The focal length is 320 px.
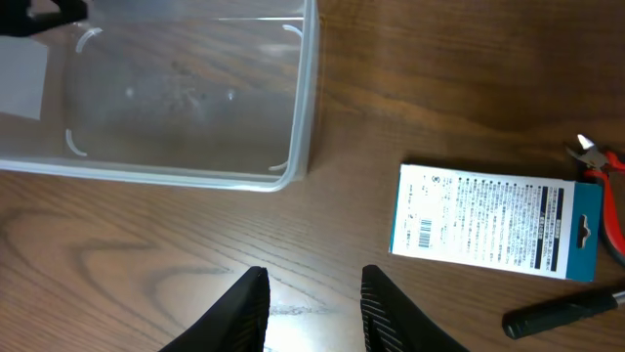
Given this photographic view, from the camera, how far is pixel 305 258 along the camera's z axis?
300mm

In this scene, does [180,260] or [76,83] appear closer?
[180,260]

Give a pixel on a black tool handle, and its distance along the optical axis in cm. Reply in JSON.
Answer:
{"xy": [561, 312], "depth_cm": 24.9}

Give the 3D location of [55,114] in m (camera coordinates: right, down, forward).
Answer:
(-0.296, -0.069, 0.365)

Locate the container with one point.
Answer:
(305, 98)

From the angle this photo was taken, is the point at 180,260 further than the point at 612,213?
Yes

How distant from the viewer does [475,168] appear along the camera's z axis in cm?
27.6

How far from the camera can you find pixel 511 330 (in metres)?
0.254

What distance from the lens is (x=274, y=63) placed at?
1.040 ft

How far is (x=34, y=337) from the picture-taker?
352 millimetres

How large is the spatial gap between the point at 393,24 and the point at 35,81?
1.354 feet

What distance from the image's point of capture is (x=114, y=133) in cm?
34.8

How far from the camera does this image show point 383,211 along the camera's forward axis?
0.289 metres

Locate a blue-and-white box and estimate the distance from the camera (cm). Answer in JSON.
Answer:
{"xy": [493, 224], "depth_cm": 25.0}

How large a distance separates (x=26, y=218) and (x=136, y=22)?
25.9cm

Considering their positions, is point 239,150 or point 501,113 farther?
point 239,150

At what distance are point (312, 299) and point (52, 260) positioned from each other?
0.980 ft

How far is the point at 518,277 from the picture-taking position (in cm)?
26.5

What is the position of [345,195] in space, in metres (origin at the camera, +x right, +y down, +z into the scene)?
(0.033, 0.019, 0.296)

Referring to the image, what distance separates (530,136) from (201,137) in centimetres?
30.7
